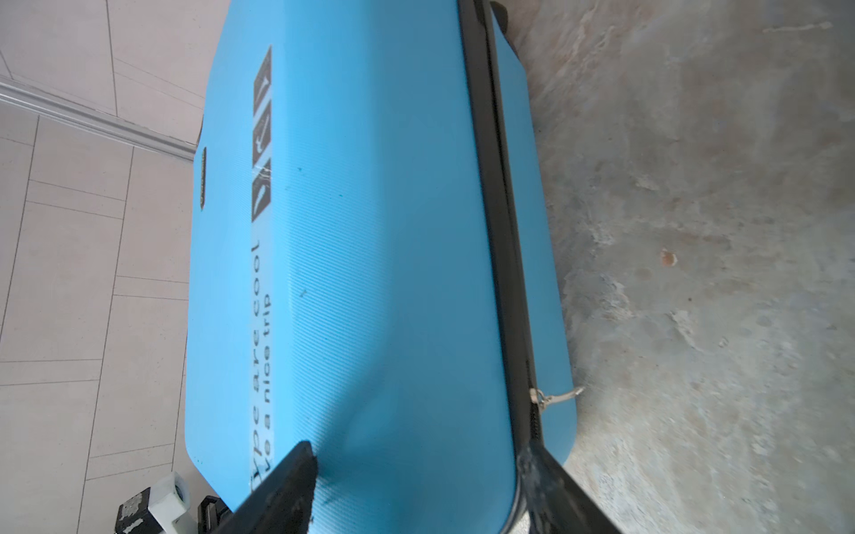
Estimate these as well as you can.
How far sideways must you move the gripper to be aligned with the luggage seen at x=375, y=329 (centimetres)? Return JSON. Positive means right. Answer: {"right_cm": -1.0}
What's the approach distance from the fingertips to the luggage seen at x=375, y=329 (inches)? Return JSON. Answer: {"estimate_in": 0.7}
